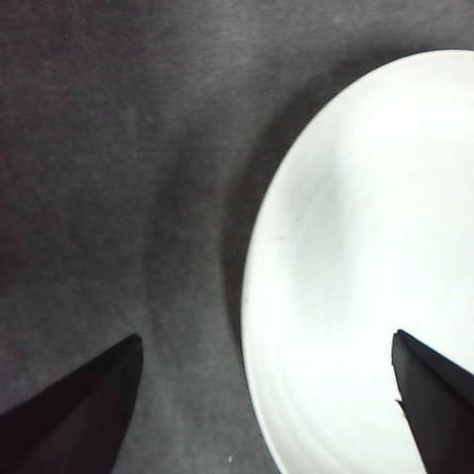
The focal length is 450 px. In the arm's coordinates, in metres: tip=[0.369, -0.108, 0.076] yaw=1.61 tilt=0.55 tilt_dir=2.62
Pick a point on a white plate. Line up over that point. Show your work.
White plate: pixel (418, 212)
Spot straight below the gripper: (242, 333)
Gap right in the image: about 0.086 m
Gap up in the image: about 0.048 m
Image right, in the arm's axes = (cos(yaw), sin(yaw)) = (cos(1.61), sin(1.61)) = (-0.039, 0.999)
Image up, in the arm's axes = (-sin(yaw), cos(yaw)) = (-0.999, -0.039)
Move = gap right * image right + gap up * image up = 0.086 * (-0.039, 0.999) + 0.048 * (-0.999, -0.039) = (-0.051, 0.084) m
Target = tip + move = (0.369, -0.108) + (-0.051, 0.084) = (0.318, -0.024) m
Length of the move = sqrt((-0.051)^2 + 0.084^2) = 0.098 m
Lined up before moving (within 0.02 m)? 0.098 >= 0.02, so no
